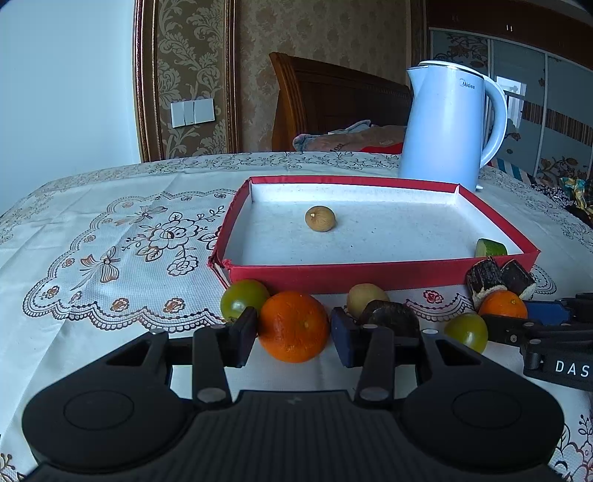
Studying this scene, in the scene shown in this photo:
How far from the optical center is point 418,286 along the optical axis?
220 millimetres

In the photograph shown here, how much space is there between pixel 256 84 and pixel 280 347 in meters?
1.23

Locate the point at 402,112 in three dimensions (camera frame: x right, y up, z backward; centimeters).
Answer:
(93.7, 115.8, -206.2)

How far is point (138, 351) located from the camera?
0.08m

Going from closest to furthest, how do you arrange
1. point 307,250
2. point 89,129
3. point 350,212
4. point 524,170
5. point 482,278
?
1. point 482,278
2. point 307,250
3. point 350,212
4. point 89,129
5. point 524,170

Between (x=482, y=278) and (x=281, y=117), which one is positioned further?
(x=281, y=117)

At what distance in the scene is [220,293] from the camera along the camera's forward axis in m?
0.22

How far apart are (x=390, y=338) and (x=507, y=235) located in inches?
11.53

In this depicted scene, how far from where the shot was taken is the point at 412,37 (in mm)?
2013

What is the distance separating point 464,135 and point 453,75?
0.10 m

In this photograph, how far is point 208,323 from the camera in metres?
0.19

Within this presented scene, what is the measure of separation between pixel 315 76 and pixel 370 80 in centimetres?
66.5

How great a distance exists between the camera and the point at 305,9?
108.2cm

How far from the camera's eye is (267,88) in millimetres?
1135

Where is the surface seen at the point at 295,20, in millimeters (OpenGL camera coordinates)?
(11, 1159, -1072)

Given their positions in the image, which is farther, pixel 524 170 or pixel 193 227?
pixel 524 170

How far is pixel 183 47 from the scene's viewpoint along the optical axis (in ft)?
2.40

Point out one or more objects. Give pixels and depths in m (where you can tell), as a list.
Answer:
- pale fruit (365, 299)
- white kettle (449, 122): 0.360 m
- red tray (371, 273): 0.202 m
- small brown round fruit (321, 219): 0.290 m
